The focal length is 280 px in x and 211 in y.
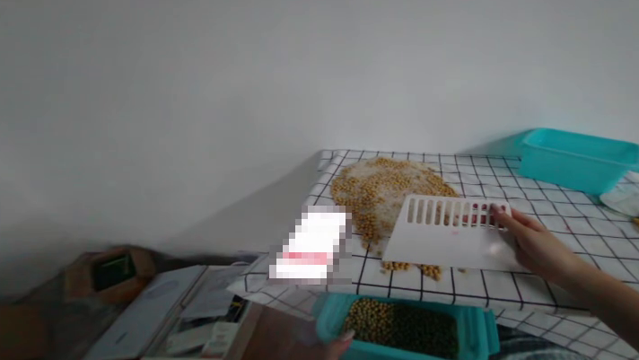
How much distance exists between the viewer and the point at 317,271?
36.6 centimetres

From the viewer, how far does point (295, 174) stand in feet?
2.634

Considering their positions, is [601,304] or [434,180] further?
[434,180]

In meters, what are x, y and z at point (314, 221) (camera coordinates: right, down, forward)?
(-0.004, 0.084, 0.457)

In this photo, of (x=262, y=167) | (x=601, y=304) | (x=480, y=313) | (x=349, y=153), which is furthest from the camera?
(x=262, y=167)

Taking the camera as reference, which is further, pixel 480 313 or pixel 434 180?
pixel 434 180

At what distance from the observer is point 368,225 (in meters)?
0.442

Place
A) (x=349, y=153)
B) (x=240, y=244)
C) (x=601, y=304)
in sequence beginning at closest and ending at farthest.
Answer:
(x=601, y=304) < (x=349, y=153) < (x=240, y=244)

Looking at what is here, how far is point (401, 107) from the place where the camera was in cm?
65.1

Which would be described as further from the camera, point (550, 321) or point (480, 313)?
point (550, 321)

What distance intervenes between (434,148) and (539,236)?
0.408 metres

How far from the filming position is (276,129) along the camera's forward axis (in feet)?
2.522

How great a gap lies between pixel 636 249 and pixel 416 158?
42.8cm

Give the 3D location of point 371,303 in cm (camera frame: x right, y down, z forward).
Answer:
(8.5, 25.8, 46.5)

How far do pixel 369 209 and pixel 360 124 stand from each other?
0.329m

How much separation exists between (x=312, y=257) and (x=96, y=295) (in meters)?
1.156

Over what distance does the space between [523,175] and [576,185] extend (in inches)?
3.69

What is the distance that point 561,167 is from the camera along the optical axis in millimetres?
455

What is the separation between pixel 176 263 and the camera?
1433mm

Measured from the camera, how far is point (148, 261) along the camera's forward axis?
1327 millimetres

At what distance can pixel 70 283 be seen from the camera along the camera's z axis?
50.45 inches

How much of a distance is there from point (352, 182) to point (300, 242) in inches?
7.08

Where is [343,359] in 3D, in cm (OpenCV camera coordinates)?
(3.2, 28.5, 36.9)
